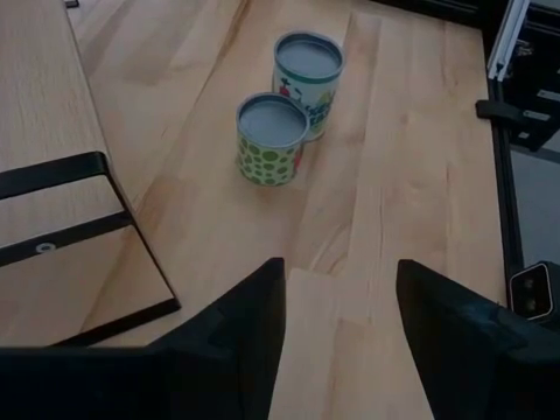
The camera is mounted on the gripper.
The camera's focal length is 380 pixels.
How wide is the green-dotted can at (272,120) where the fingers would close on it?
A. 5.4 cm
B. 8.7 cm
A. 5.4 cm
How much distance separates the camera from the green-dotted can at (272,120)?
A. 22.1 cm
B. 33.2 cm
B. 33.2 cm
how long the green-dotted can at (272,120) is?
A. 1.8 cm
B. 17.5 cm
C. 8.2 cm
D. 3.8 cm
C. 8.2 cm
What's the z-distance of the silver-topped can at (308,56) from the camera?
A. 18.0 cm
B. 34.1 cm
B. 34.1 cm
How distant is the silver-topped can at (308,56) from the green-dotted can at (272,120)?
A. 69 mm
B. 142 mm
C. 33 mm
A. 69 mm
